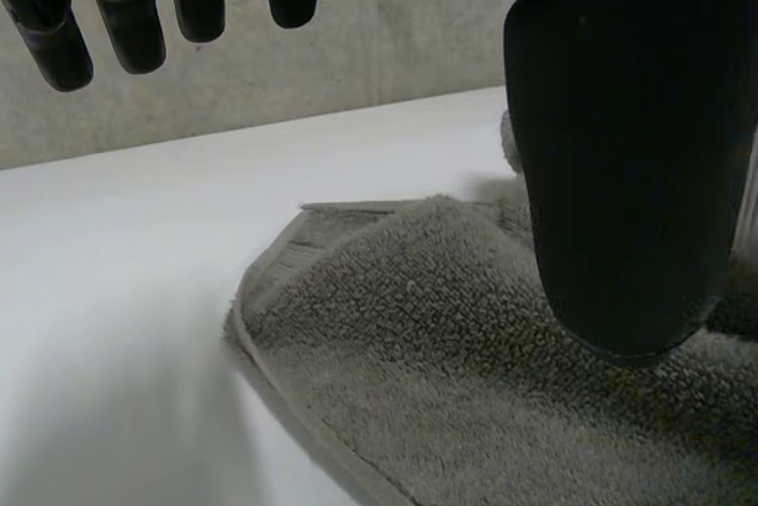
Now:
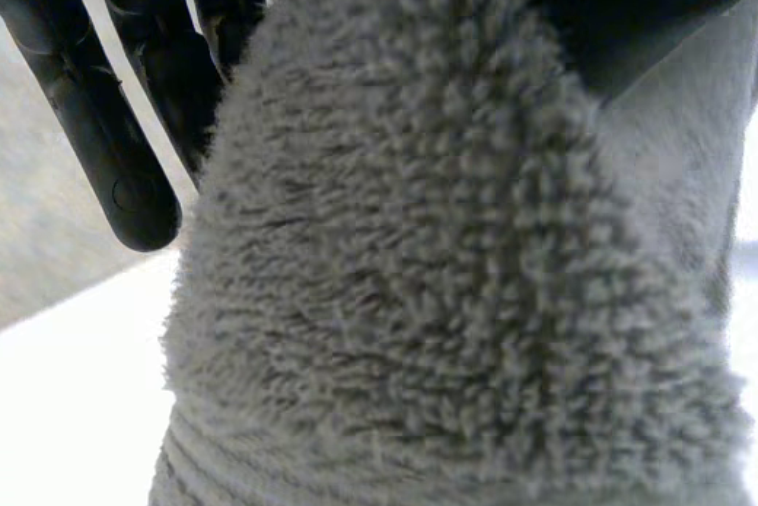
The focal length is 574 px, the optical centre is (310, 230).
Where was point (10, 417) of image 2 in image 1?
[133, 212]
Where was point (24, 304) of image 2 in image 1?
[157, 127]
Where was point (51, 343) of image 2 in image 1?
[181, 165]
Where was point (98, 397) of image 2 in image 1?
[231, 213]
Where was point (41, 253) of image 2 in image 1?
[188, 78]
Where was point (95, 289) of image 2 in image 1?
[230, 133]
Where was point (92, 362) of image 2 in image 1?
[225, 185]
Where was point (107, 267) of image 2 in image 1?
[247, 115]
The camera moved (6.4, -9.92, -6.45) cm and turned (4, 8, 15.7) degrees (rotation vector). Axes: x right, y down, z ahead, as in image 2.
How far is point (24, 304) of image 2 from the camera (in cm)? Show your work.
Match in image 1: (157, 127)
Lens distortion: small
Corrected for the turn = (157, 127) rotated by (-4, -8, -15.7) degrees = (52, 222)
Disparity in y = 222 - 304 = -82 px
Pixels from centre = 222 - 230 = -8 px
Depth = (focal length * move down - pixels from centre * move ahead) / disparity = (574 * (-9.92) - (-8) * (-6.45)) / (-82) = (-5694.08 - 51.6) / (-82) = -5745.68 / (-82) = 70.1 cm
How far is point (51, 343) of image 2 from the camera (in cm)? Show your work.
Match in image 1: (181, 165)
Lens distortion: small
Corrected for the turn = (181, 165) rotated by (-4, -8, -15.7) degrees = (87, 253)
Disparity in y = 253 - 343 = -90 px
Pixels from centre = 253 - 230 = 23 px
Depth = (focal length * move down - pixels from centre * move ahead) / disparity = (574 * (-9.92) - 23 * (-6.45)) / (-90) = (-5694.08 - (-148.35)) / (-90) = -5545.73 / (-90) = 61.6 cm
